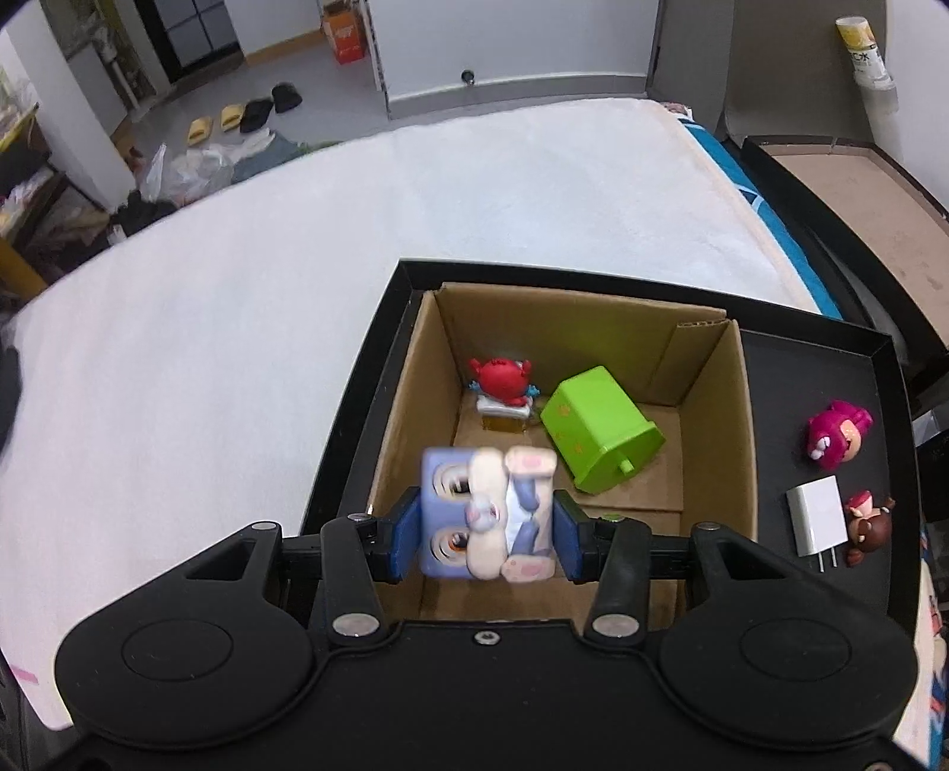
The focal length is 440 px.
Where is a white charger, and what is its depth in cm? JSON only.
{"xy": [815, 504], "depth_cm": 22.0}
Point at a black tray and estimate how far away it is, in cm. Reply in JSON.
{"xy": [802, 360], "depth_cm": 28.3}
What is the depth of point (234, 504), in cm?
27.0
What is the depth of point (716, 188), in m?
0.367
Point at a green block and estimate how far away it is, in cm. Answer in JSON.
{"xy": [594, 424], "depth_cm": 21.6}
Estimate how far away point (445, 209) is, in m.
0.381
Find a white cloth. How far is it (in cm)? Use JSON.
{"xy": [185, 368], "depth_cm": 32.6}
